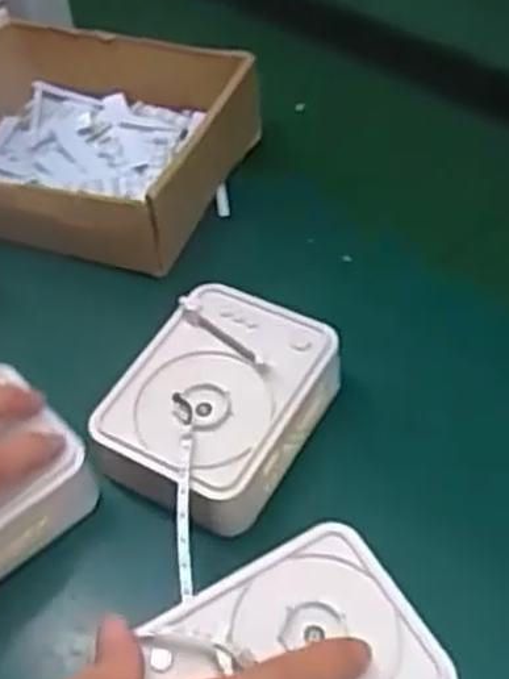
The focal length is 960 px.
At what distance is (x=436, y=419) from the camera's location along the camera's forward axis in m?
0.557

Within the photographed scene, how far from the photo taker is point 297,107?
768mm

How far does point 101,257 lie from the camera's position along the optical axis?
2.076 ft

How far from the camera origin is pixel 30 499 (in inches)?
19.55

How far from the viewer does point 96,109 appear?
29.34 inches

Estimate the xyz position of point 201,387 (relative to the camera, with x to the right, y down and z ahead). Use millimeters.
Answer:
(-29, 25, 525)

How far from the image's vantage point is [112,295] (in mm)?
664

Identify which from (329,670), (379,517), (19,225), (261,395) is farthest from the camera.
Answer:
(19,225)

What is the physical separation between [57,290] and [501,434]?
0.311 meters

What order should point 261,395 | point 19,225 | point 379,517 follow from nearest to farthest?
point 261,395, point 379,517, point 19,225

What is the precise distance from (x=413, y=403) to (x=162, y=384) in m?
0.144

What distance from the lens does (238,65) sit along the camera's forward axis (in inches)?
26.54

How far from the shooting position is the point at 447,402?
0.554 metres

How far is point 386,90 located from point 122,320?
315mm

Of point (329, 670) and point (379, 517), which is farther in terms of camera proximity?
point (379, 517)

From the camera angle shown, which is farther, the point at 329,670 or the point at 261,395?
the point at 261,395

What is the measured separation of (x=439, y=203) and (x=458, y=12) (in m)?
0.435

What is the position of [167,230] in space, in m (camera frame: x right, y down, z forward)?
(-0.057, -0.071, 0.620)

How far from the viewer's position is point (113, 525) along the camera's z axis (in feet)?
1.749

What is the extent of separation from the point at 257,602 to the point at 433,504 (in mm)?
163

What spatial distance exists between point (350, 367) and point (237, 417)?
9.7cm

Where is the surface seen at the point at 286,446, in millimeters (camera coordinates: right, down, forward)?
(16, 56, 520)
